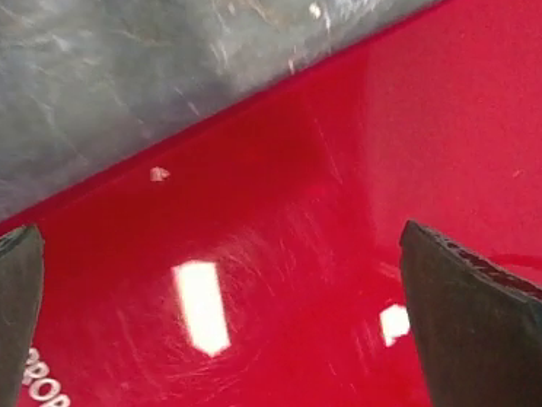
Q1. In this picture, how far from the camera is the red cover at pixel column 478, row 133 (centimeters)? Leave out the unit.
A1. 20.0

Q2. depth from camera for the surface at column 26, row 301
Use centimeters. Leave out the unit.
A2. 13.5

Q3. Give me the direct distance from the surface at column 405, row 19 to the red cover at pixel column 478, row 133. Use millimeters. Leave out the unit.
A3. 45

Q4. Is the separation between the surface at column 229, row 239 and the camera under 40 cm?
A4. yes

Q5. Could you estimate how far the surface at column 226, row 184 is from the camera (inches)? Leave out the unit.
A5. 6.9

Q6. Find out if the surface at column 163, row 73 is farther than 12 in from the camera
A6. no

